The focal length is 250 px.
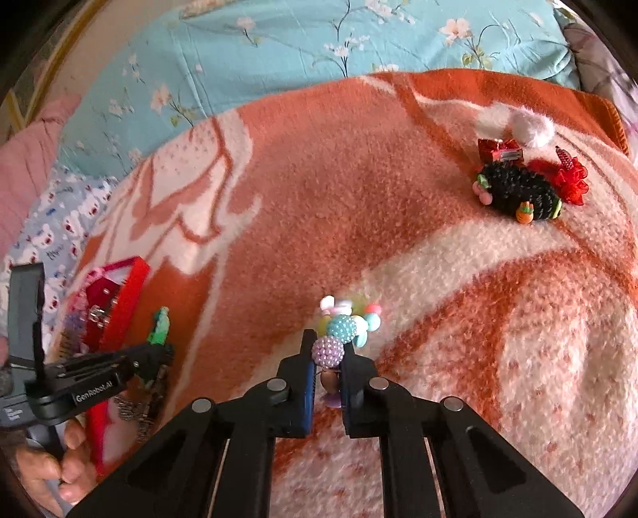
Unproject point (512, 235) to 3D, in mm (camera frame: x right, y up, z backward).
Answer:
(124, 25, -125)

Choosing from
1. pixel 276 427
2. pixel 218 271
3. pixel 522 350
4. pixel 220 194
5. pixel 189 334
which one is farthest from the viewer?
pixel 220 194

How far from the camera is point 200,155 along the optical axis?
1.210 feet

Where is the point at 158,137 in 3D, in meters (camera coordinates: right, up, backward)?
(-0.371, 0.305, -0.396)

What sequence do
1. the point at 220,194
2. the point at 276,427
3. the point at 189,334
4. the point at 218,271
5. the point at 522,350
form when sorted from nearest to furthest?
the point at 276,427, the point at 522,350, the point at 189,334, the point at 218,271, the point at 220,194

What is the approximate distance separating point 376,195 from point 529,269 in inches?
5.07

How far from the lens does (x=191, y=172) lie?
36.3cm

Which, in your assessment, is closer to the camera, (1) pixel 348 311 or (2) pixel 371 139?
(1) pixel 348 311

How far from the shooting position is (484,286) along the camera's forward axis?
0.117m

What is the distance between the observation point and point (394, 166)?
0.200m

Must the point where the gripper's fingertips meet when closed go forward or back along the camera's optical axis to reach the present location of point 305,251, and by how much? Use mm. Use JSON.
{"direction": "forward", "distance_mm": 59}

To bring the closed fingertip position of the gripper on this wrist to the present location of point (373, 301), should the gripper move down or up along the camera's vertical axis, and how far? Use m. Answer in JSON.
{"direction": "up", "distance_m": 0.020}

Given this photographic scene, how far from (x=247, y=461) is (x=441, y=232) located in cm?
15.6

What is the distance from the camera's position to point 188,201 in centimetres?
32.9

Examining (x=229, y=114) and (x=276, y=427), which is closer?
(x=276, y=427)

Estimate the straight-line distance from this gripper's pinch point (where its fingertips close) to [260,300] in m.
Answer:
0.069

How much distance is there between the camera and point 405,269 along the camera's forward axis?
0.466ft

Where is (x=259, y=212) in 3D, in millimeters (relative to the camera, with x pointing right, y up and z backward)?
(-70, 66, -257)

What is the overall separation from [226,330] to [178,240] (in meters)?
0.192

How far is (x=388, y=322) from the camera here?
129 mm

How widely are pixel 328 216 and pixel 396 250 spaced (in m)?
0.072

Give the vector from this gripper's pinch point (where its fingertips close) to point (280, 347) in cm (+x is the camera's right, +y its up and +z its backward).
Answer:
(-2.8, -0.9, -1.6)

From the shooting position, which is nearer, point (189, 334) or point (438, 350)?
point (438, 350)

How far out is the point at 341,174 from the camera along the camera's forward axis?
0.734ft

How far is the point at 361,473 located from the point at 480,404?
64 millimetres

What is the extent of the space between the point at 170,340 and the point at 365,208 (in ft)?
0.735

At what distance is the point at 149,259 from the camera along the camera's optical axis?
0.285 metres
